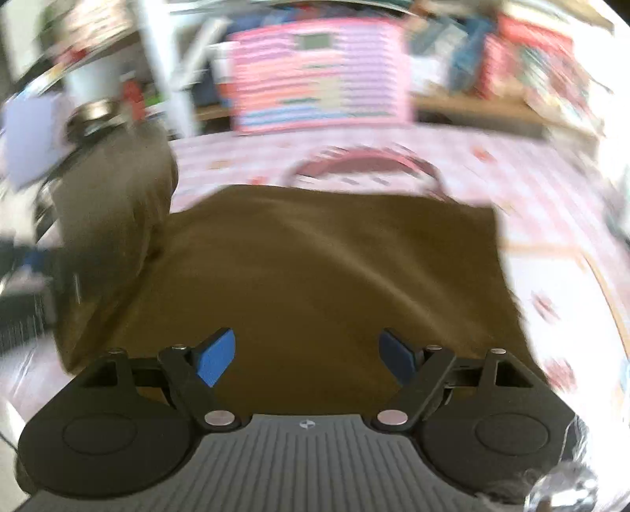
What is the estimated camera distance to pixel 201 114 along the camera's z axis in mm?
548

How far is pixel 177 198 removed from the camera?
1.222 feet

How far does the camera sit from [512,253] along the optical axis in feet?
0.739

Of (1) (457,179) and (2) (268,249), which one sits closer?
(2) (268,249)

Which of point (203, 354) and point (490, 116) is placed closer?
point (203, 354)

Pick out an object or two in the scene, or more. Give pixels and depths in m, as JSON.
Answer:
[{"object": "pink checked table cover", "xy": [551, 221], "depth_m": 0.246}, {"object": "metal tin", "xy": [91, 114], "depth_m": 0.545}, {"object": "pink calculator-like board", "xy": [319, 75], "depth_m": 0.436}, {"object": "white shelf post", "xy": [165, 67], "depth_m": 0.445}, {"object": "brown garment", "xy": [315, 268], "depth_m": 0.217}]

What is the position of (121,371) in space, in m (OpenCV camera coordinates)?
(-0.052, 0.031, 0.068)

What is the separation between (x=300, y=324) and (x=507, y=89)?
672mm

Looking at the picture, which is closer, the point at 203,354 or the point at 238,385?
the point at 203,354

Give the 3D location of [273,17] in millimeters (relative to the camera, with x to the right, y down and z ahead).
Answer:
(-63, -478, 423)

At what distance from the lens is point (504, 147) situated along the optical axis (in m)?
0.376

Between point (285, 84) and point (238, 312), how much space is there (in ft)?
1.403

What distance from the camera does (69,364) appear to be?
0.187 meters

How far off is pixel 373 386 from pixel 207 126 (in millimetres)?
621

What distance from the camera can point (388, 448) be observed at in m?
0.047

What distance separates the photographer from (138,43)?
24.79 inches

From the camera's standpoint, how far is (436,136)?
0.410 metres

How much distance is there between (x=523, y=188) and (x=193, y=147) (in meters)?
0.558
